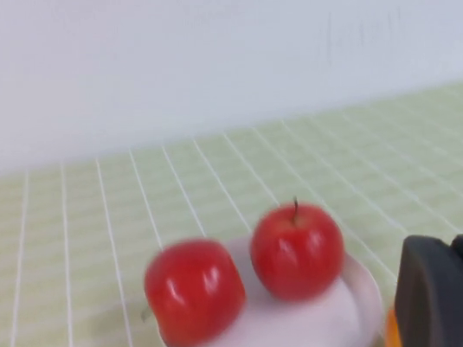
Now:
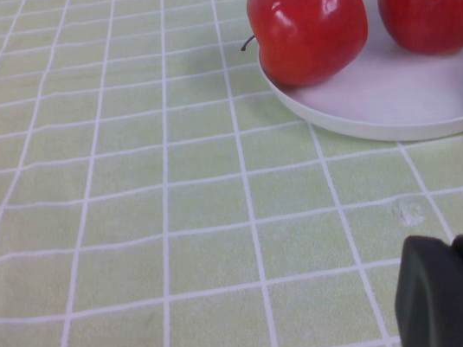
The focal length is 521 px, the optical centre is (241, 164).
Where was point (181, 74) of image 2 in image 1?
[86, 337]
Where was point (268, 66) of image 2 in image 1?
[165, 335]
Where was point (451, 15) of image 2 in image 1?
[308, 275]
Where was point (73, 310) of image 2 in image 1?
out of view
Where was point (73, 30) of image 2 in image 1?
out of view
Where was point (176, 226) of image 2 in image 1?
out of view
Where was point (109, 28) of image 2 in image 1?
[16, 290]
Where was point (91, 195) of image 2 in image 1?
out of view
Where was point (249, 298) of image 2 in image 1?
out of view
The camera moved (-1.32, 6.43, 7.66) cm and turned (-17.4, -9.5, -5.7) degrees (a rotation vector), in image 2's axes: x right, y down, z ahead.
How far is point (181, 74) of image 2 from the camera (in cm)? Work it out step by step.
Same point in image 1: (86, 337)
Lens distortion: small
Without the rotation = (86, 337) rotated by (17.4, 9.5, 5.7) degrees = (174, 159)
Shift in y = 159 - 74 = 85 px
Pixels from centre = 159 - 164 = -5 px
Depth = (focal length * move down - pixels from centre * move ahead) / shift = (521 * 6.43 - (-5) * 7.66) / 85 = (3350.03 - (-38.3)) / 85 = 3388.33 / 85 = 39.9 cm
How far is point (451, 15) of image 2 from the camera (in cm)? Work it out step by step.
Same point in image 1: (308, 275)
Lens distortion: small
Without the rotation = (308, 275) rotated by (17.4, 9.5, 5.7) degrees = (393, 127)
Shift in y = 127 - 15 = 112 px
Pixels from centre = 127 - 164 = -37 px
Depth = (focal length * move down - pixels from centre * move ahead) / shift = (521 * 6.43 - (-37) * 7.66) / 112 = (3350.03 - (-283.42)) / 112 = 3633.45 / 112 = 32.4 cm
